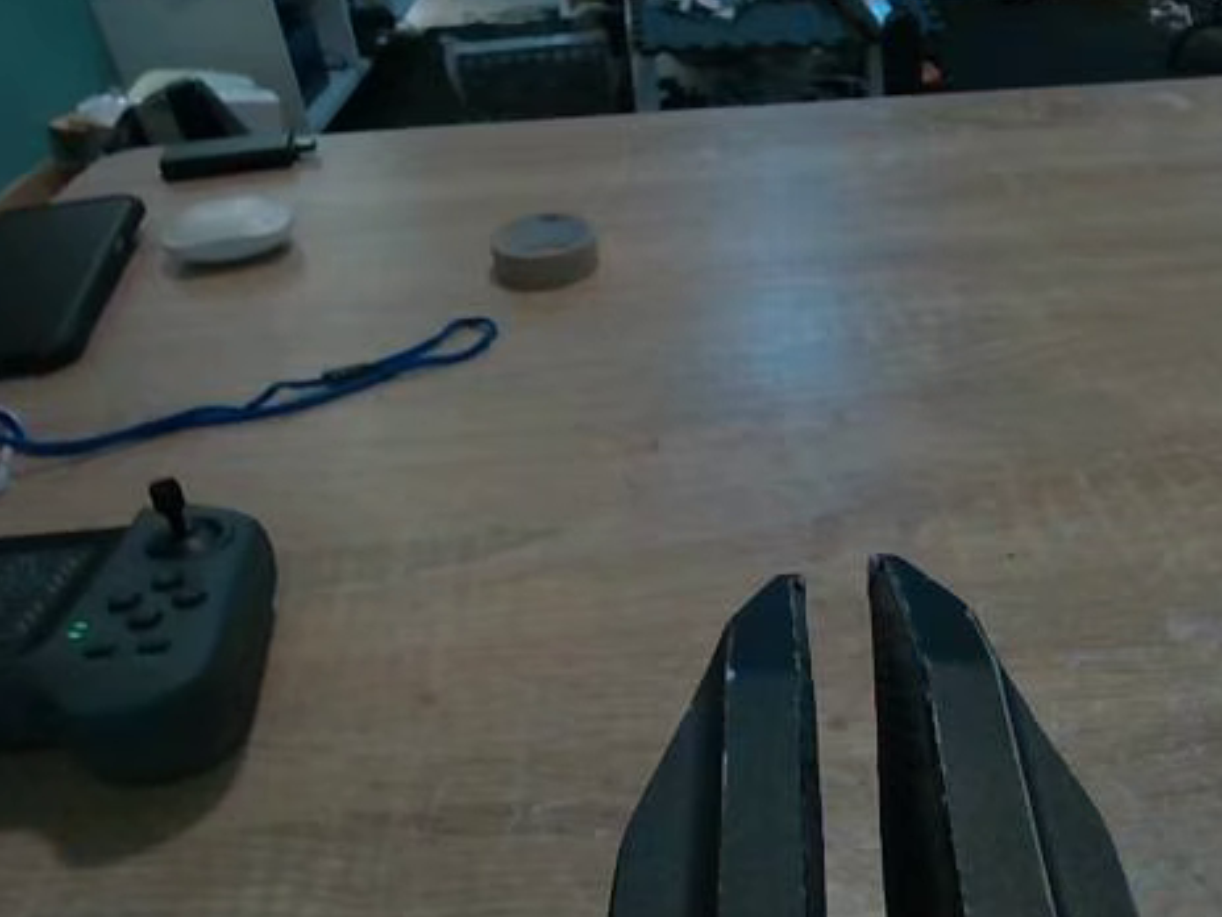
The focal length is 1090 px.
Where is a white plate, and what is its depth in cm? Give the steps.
Pixel: (230, 230)
Edges: (167, 229), (291, 229)
Size in the image = 291 - 167 = 124 px
Physical size: about 5.9 cm
Depth = focal length * physical size / size in the image = 1090 * 5.9 / 124 = 51.9 cm
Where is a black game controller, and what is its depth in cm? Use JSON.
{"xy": [106, 646], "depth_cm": 26.3}
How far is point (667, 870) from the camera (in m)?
0.07
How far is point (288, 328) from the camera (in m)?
0.48
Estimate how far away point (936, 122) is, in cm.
67.4
